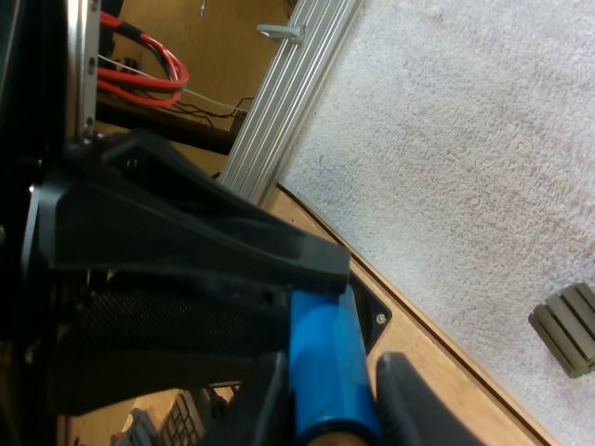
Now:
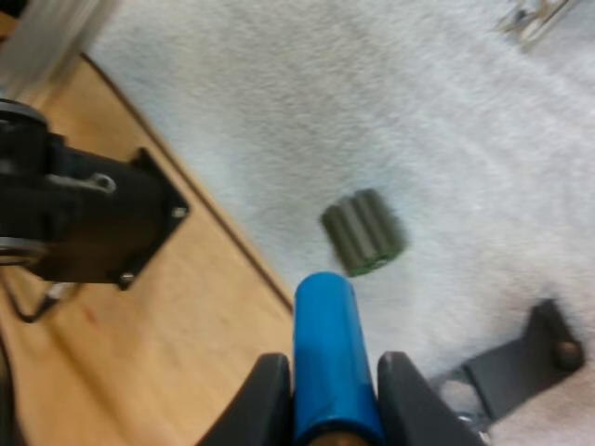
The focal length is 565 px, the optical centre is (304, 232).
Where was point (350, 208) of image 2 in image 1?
[561, 307]
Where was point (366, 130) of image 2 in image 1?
[562, 221]
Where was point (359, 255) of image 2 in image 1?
[581, 355]
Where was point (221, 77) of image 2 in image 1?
[403, 189]
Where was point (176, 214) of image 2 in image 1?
[378, 320]
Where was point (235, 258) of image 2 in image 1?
[443, 361]
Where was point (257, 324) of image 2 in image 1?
[477, 428]
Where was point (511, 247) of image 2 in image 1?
out of view
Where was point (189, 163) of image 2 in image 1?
[384, 271]
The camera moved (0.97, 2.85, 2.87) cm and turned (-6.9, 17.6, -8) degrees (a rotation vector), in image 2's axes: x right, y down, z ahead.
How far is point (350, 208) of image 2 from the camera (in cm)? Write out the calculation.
In image 1: (561, 307)
Lens distortion: small
Without the rotation = (561, 307) rotated by (6.9, -17.6, 8) degrees = (364, 255)
Shift in y = 255 - 208 = 47 px
Pixels from centre = 255 - 232 = 23 px
Depth = (focal length * move down - pixels from centre * move ahead) / shift = (565 * 2.85 - 23 * 2.87) / 47 = (1610.25 - 66.01) / 47 = 1544.24 / 47 = 32.9 cm
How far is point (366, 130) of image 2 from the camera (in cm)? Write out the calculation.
In image 1: (562, 221)
Lens distortion: small
Without the rotation = (562, 221) rotated by (6.9, -17.6, 8) degrees = (378, 178)
Shift in y = 178 - 130 = 48 px
Pixels from centre = 178 - 232 = -54 px
Depth = (focal length * move down - pixels from centre * move ahead) / shift = (565 * 2.85 - (-54) * 2.87) / 48 = (1610.25 - (-154.98)) / 48 = 1765.23 / 48 = 36.8 cm
